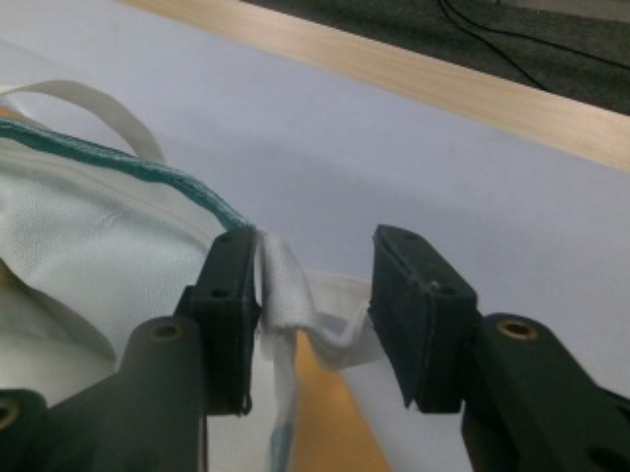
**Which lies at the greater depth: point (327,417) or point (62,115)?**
point (62,115)

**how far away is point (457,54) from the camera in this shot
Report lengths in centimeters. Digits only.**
128.6

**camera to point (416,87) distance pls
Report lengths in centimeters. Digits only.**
36.4

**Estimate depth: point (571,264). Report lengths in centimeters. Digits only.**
27.3

